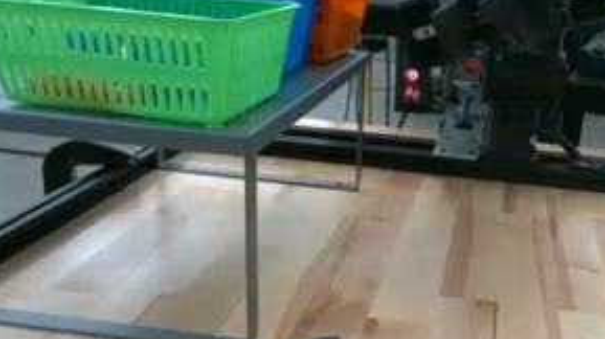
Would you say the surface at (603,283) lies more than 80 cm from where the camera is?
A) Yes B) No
B

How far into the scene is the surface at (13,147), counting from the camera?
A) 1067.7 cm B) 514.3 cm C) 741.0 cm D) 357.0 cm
D

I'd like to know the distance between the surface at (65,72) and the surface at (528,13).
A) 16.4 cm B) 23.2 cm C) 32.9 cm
C

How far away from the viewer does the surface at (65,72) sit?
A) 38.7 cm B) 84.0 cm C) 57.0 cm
A

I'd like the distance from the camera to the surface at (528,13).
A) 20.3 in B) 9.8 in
A

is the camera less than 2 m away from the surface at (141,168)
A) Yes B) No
A

